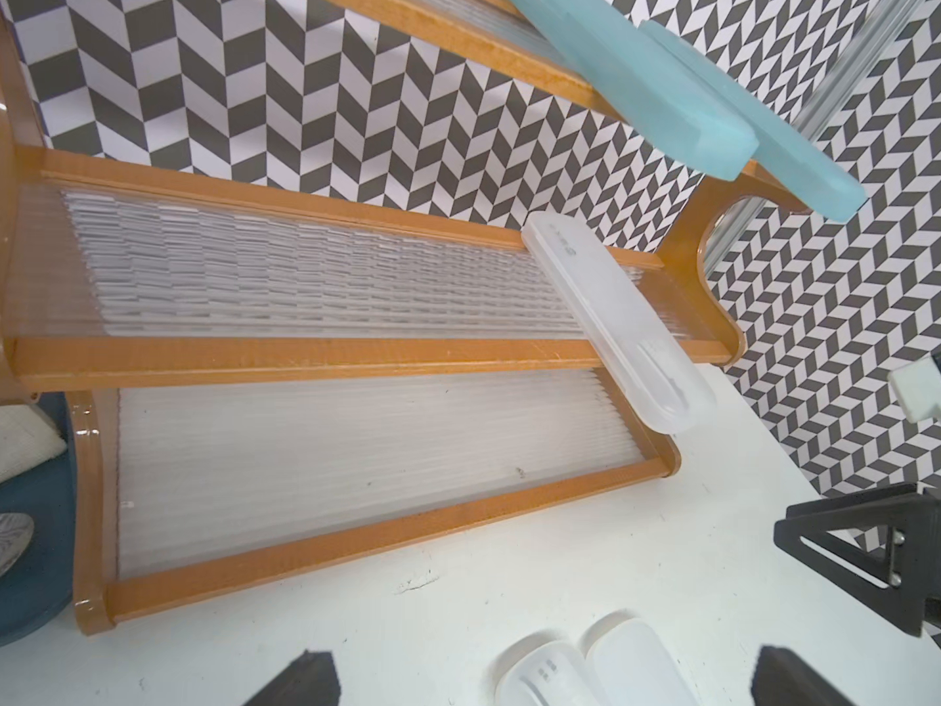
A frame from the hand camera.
<question>Should you shift left or right to be lined up with the dark blue tray at (6,611)?</question>
<answer>left</answer>
<question>What is the forward (approach-axis) distance from the jaw tips to the dark blue tray at (6,611) (millimeters)? Number only.</question>
<answer>102</answer>
